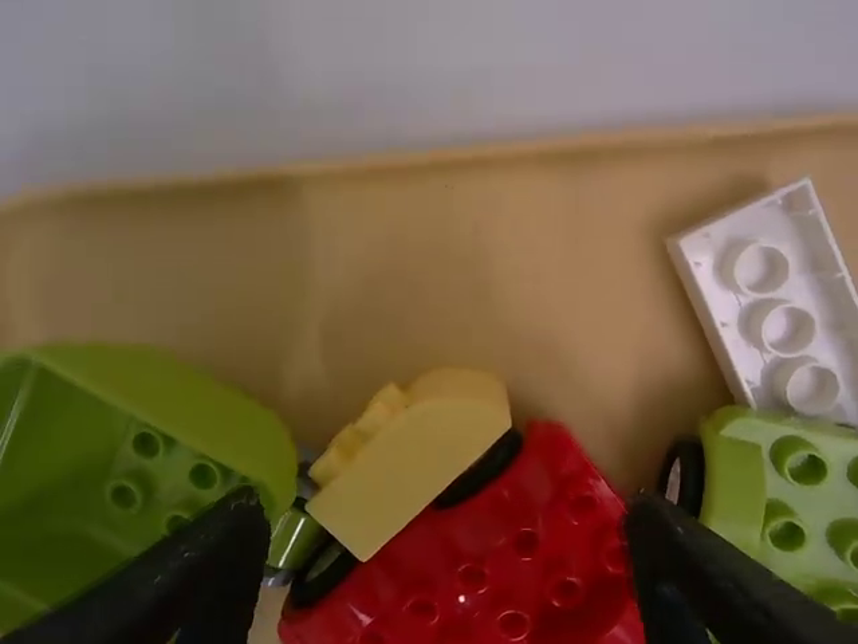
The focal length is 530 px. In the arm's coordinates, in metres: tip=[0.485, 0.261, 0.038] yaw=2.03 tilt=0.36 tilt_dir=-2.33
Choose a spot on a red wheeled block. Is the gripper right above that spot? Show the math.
Red wheeled block: pixel (503, 570)
Spot straight below the gripper: (455, 469)
Gap right in the picture ≈ 0.012 m
Gap up in the picture ≈ -0.026 m
Picture right, in the arm's axes = (cos(yaw), sin(yaw)) = (cos(2.03), sin(2.03)) = (-0.443, 0.896)
Picture up, in the arm's axes = (-sin(yaw), cos(yaw)) = (-0.896, -0.443)
Move = gap right × picture right + gap up × picture up = 0.012 × (-0.443, 0.896) + (-0.026) × (-0.896, -0.443) = (0.018, 0.022) m
New position = tip + move = (0.485, 0.261) + (0.018, 0.022) = (0.503, 0.283) m
Length of the move = √(0.018² + 0.022²) = 0.028 m
Lined up (within 0.02 m)? 0.028 ≥ 0.02, so no
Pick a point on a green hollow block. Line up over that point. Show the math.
Green hollow block: pixel (162, 458)
Spot straight below the gripper: (455, 469)
Gap right in the picture ≈ -0.066 m
Gap up in the picture ≈ 0.001 m
Picture right, in the arm's axes = (cos(yaw), sin(yaw)) = (cos(2.03), sin(2.03)) = (-0.443, 0.896)
Picture up, in the arm's axes = (-sin(yaw), cos(yaw)) = (-0.896, -0.443)
Move = gap right × picture right + gap up × picture up = -0.066 × (-0.443, 0.896) + 0.001 × (-0.896, -0.443) = (0.028, -0.060) m
New position = tip + move = (0.485, 0.261) + (0.028, -0.060) = (0.513, 0.201) m
Length of the move = √(0.028² + (-0.060)²) = 0.066 m
Lined up before the move (within 0.02 m)? 0.066 ≥ 0.02, so no
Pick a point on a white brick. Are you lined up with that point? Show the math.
White brick: pixel (778, 302)
Spot straight below the gripper: (455, 469)
Gap right in the picture ≈ 0.074 m
Gap up in the picture ≈ 0.037 m
Picture right, in the arm's axes = (cos(yaw), sin(yaw)) = (cos(2.03), sin(2.03)) = (-0.443, 0.896)
Picture up, in the arm's axes = (-sin(yaw), cos(yaw)) = (-0.896, -0.443)
Move = gap right × picture right + gap up × picture up = 0.074 × (-0.443, 0.896) + 0.037 × (-0.896, -0.443) = (-0.066, 0.050) m
New position = tip + move = (0.485, 0.261) + (-0.066, 0.050) = (0.419, 0.311) m
Length of the move = √((-0.066)² + 0.050²) = 0.083 m
Lined up (within 0.02 m)? 0.083 ≥ 0.02, so no
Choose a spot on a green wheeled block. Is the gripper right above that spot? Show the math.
Green wheeled block: pixel (791, 498)
Spot straight below the gripper: (455, 469)
Gap right in the picture ≈ 0.074 m
Gap up in the picture ≈ -0.005 m
Picture right, in the arm's axes = (cos(yaw), sin(yaw)) = (cos(2.03), sin(2.03)) = (-0.443, 0.896)
Picture up, in the arm's axes = (-sin(yaw), cos(yaw)) = (-0.896, -0.443)
Move = gap right × picture right + gap up × picture up = 0.074 × (-0.443, 0.896) + (-0.005) × (-0.896, -0.443) = (-0.028, 0.069) m
New position = tip + move = (0.485, 0.261) + (-0.028, 0.069) = (0.457, 0.330) m
Length of the move = √((-0.028)² + 0.069²) = 0.074 m
Lined up (within 0.02 m)? 0.074 ≥ 0.02, so no
